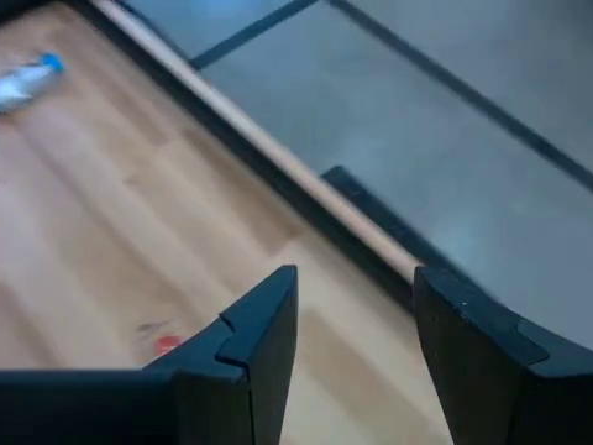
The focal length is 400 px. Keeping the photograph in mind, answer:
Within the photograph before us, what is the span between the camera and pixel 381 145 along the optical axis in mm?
1444

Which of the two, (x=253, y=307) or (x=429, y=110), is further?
(x=429, y=110)

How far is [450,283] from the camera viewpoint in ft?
0.296

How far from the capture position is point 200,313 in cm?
35.1

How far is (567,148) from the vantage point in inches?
56.50

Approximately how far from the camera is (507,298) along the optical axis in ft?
3.887

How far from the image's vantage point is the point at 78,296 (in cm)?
36.1

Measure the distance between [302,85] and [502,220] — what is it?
89.5 centimetres

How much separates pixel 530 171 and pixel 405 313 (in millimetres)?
1318

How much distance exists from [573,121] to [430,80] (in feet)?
1.919

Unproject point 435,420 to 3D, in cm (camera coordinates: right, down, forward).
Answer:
(10.9, 15.5, 30.6)

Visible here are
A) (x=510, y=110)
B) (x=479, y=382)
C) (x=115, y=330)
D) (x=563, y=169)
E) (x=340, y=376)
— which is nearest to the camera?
(x=479, y=382)

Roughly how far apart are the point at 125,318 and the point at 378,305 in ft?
0.710

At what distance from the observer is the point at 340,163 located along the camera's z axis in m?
1.409

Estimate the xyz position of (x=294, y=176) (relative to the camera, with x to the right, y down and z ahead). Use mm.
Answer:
(-1, -45, 393)

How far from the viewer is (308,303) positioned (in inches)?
13.81

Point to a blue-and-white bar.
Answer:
[19, 82]

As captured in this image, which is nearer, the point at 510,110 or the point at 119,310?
the point at 119,310
